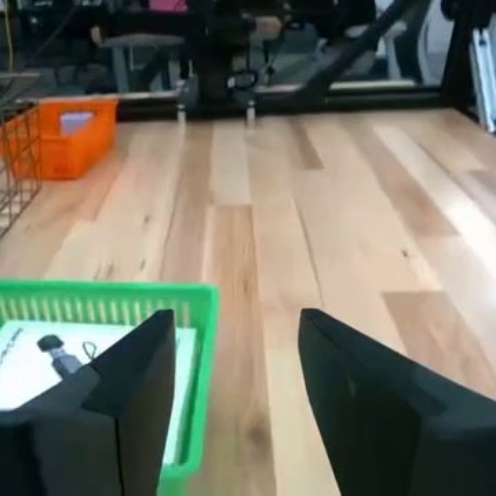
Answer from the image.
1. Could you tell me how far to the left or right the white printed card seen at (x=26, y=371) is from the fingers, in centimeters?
10 cm left
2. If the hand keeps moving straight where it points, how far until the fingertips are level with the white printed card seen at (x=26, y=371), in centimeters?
approx. 10 cm
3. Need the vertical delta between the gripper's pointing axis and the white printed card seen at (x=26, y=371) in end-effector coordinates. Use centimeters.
8 cm down
